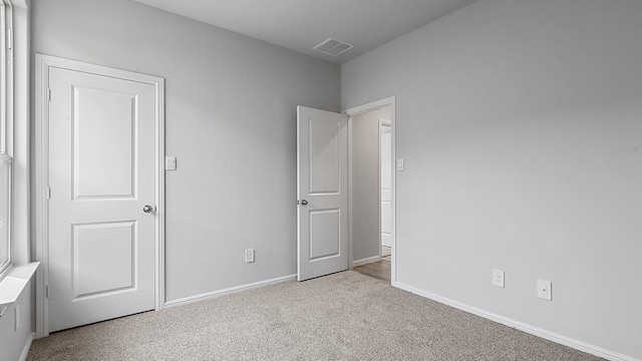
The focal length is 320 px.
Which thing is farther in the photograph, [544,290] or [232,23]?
[232,23]

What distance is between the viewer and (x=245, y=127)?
3.23 meters

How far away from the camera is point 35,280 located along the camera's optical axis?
222 cm

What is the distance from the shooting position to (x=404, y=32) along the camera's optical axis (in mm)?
3199

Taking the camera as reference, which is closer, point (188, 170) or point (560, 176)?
point (560, 176)

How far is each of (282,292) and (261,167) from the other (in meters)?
1.29

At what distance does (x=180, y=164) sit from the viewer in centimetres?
283

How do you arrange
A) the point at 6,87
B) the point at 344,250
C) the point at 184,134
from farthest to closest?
1. the point at 344,250
2. the point at 184,134
3. the point at 6,87

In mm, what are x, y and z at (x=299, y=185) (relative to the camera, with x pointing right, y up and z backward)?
(-237, -50, -3467)

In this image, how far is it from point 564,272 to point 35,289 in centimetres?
367

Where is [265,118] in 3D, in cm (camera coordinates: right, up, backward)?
(-59, 66, -337)

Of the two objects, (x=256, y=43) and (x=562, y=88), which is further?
(x=256, y=43)

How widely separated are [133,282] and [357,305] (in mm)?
1904

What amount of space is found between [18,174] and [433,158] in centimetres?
321

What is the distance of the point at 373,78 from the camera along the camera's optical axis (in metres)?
3.59

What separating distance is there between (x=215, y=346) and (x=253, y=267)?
1194mm

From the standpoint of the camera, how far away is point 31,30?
7.29ft

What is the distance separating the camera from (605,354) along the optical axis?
1982 millimetres

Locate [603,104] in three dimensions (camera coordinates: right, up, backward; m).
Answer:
(1.79, 0.48, -2.00)

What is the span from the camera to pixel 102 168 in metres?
2.47

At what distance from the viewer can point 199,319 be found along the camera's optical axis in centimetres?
253

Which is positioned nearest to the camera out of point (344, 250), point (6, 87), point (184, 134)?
point (6, 87)

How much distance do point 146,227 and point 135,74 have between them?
4.17 ft
